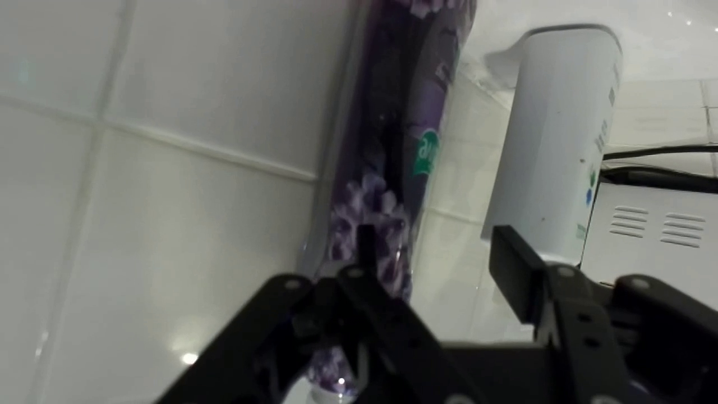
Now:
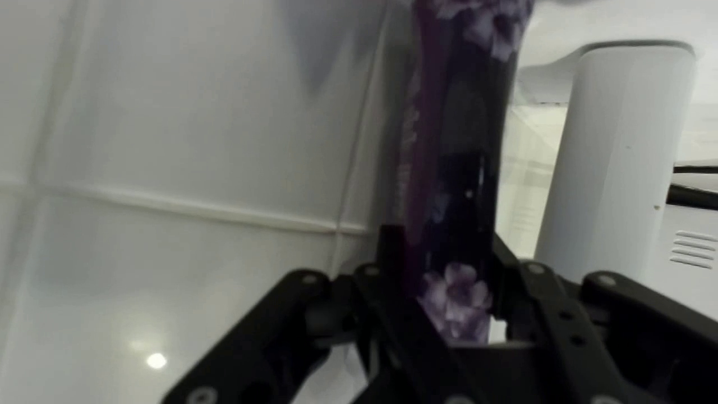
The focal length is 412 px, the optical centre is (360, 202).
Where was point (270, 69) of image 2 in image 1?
[262, 51]
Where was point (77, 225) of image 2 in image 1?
[127, 151]
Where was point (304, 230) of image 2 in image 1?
[292, 177]
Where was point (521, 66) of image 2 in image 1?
[484, 51]
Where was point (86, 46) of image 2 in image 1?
[134, 31]
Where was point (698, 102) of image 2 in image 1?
[641, 80]
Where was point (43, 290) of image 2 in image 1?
[104, 193]
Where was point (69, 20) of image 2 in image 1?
[124, 14]
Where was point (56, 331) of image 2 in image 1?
[112, 223]
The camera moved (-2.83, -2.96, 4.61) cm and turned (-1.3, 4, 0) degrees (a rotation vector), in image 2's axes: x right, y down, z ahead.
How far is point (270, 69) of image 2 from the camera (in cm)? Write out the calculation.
In image 1: (262, 51)
Lens distortion: small
With the camera's turn undone = (262, 51) rotated by (1.3, -4, 0) degrees = (230, 37)
Parallax in x = 230 − 270 = -40 px
Pixels from centre = 230 − 360 = -130 px
Depth = (focal length × move right − pixels from centre × move ahead) / parallax = (412 × (-2.83) − (-130) × 4.61) / (-40) = (-1165.96 − (-599.3)) / (-40) = -566.66 / (-40) = 14.2 cm
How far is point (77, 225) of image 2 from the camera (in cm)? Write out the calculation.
In image 1: (127, 151)
Lens distortion: small
With the camera's turn undone = (127, 151) rotated by (1.3, -4, 0) degrees = (87, 139)
Parallax in y = 139 − 225 = -86 px
Pixels from centre = 139 − 202 = -63 px
Depth = (focal length × move down − pixels from centre × move ahead) / parallax = (412 × (-2.96) − (-63) × 4.61) / (-86) = (-1219.52 − (-290.43)) / (-86) = -929.09 / (-86) = 10.8 cm
